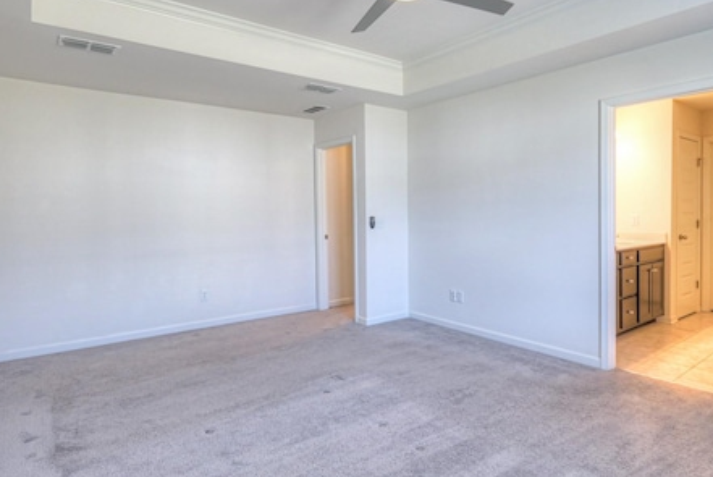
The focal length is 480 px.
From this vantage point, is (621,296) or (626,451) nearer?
(626,451)

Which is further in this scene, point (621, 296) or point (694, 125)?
point (694, 125)

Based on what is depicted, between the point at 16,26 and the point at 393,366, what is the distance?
3.49 metres

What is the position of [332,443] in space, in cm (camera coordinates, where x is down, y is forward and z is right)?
(112, 269, -12)

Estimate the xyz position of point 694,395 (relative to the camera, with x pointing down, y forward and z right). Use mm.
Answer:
(1041, 3091, 2252)

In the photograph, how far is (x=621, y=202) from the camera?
543 cm

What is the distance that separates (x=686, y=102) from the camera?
5052 millimetres

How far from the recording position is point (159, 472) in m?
2.46

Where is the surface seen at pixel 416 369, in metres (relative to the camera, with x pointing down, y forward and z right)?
(1.04, 3.83, 0.48)

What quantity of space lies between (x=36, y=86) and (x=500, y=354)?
4.73 meters

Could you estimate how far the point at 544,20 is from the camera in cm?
337

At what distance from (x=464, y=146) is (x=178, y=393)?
3.33m

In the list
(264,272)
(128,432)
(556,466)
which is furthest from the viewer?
(264,272)

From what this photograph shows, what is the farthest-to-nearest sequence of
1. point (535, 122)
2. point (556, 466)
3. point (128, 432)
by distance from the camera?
point (535, 122) > point (128, 432) > point (556, 466)

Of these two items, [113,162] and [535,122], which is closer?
[535,122]

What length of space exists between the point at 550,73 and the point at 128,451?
3.98 m

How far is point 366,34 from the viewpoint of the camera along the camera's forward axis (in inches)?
153

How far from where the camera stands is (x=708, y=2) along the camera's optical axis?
253 cm

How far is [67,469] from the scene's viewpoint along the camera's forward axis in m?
2.52

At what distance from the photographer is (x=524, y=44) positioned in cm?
355

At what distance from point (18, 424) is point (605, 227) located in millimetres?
4163

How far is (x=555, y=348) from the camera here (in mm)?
4014

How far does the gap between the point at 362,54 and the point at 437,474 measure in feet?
11.5
